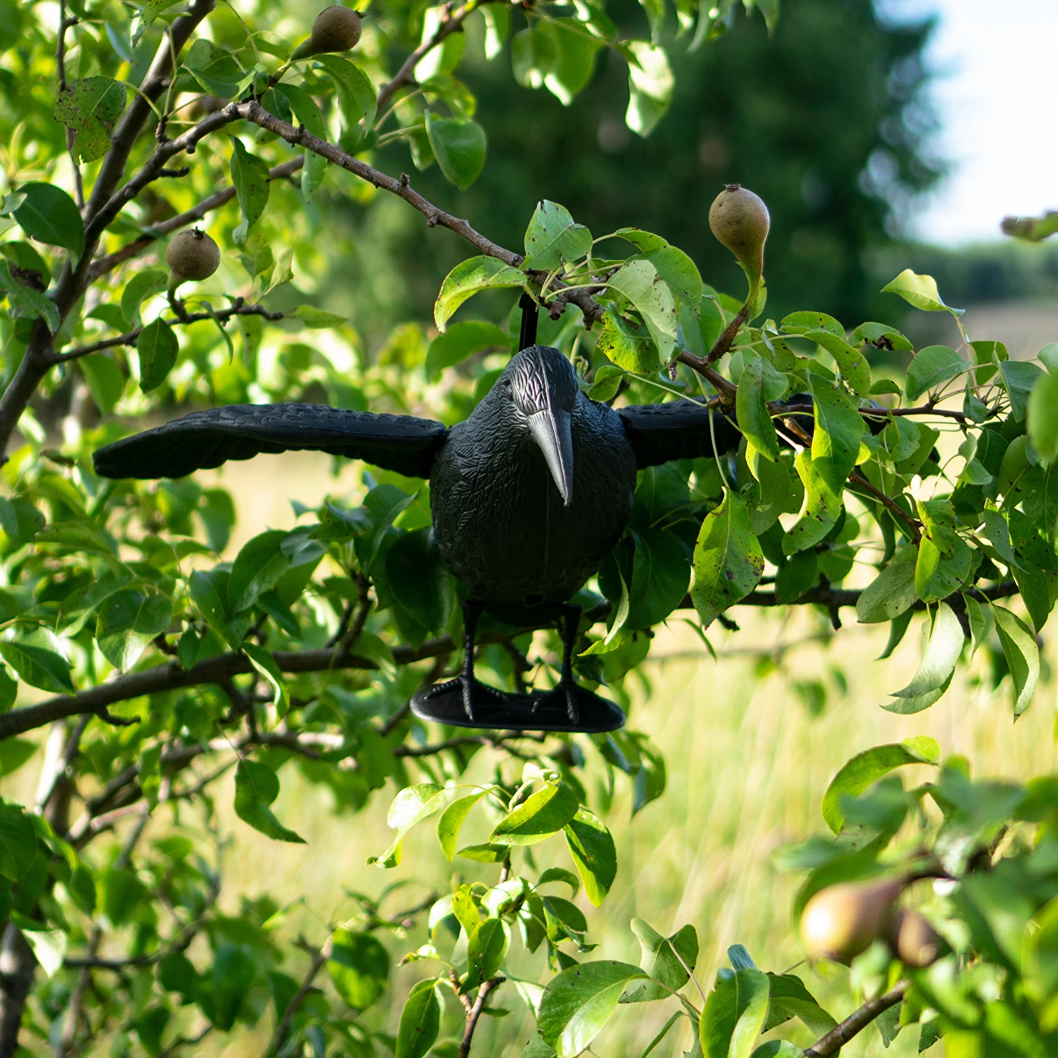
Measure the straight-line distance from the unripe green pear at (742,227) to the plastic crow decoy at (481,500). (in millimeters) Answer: 198
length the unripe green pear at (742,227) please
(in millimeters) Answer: 52
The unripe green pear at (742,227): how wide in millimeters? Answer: 30
